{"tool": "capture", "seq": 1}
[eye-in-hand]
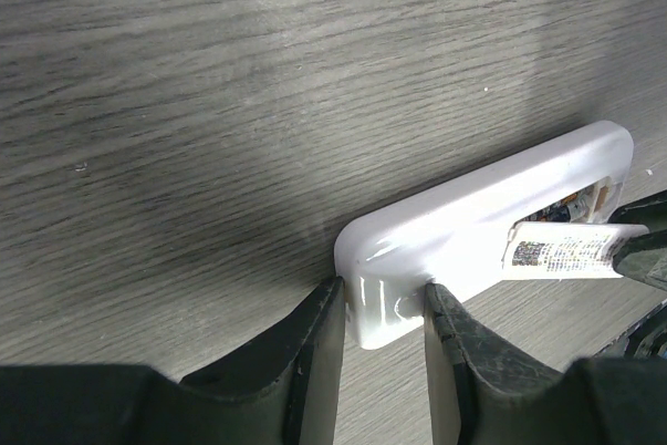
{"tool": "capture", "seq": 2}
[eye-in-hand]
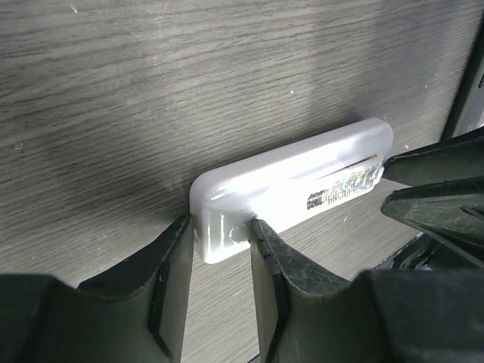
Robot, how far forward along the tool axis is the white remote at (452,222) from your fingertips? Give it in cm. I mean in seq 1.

1.4cm

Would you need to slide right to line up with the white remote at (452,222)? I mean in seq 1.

Yes

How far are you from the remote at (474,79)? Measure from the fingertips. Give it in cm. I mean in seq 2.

24.0cm

